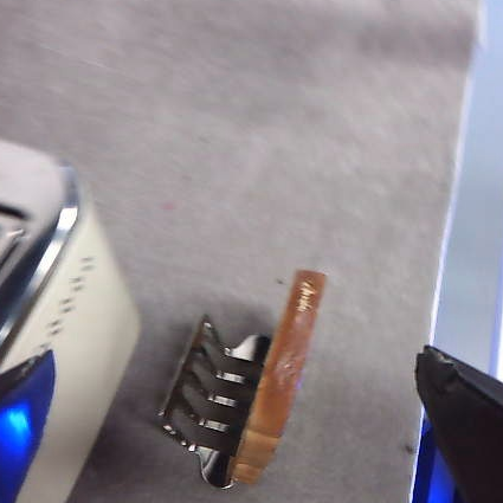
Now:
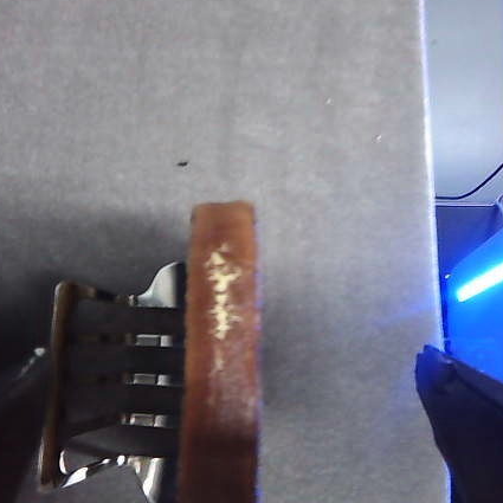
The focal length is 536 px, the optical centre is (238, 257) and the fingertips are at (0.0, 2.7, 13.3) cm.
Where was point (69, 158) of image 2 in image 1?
[214, 262]
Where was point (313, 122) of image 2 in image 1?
[364, 279]
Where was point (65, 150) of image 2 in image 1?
[213, 258]
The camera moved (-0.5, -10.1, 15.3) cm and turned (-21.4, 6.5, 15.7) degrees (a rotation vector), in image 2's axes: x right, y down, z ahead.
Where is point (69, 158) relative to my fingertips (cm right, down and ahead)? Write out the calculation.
In image 1: (214, 262)
Lens distortion: small
Without the rotation = (214, 262) rotated by (21.4, -6.5, -15.7) degrees = (122, 70)
Disparity in y = 70 - 158 = -88 px
Pixels from centre = 70 - 257 = -187 px
Depth = (focal length × move down - pixels from centre × move ahead) / disparity = (536 × (-10.1) - (-187) × 15.3) / (-88) = (-5413.6 - (-2861.1)) / (-88) = -2552.5 / (-88) = 29.0 cm
Right of the camera = (x - centre x) × depth / focal length = (69 - 238) × 29.0 / 536 = -9.1 cm
Down from the camera = (y - centre y) × depth / focal length = (158 - 257) × 29.0 / 536 = -5.4 cm
From the fingertips = (right, down, depth) - fingertips = (-9.1, -5.4, 29.0) - (0.0, 2.7, 13.3) = (-9.1, -8.1, 15.7) cm
Between the fingers? no
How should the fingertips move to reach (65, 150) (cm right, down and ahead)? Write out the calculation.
In image 1: (213, 258)
Lens distortion: small
Without the rotation = (213, 258) rotated by (21.4, -6.5, -15.7) degrees = (120, 66)
Disparity in y = 66 - 150 = -84 px
Pixels from centre = 66 - 257 = -191 px
Depth = (focal length × move down - pixels from centre × move ahead) / disparity = (536 × (-10.1) - (-191) × 15.3) / (-84) = (-5413.6 - (-2922.3)) / (-84) = -2491.3 / (-84) = 29.7 cm
Right of the camera = (x - centre x) × depth / focal length = (65 - 238) × 29.7 / 536 = -9.6 cm
Down from the camera = (y - centre y) × depth / focal length = (150 - 257) × 29.7 / 536 = -5.9 cm
From the fingertips = (right, down, depth) - fingertips = (-9.6, -5.9, 29.7) - (0.0, 2.7, 13.3) = (-9.6, -8.6, 16.4) cm
Between the fingers? no
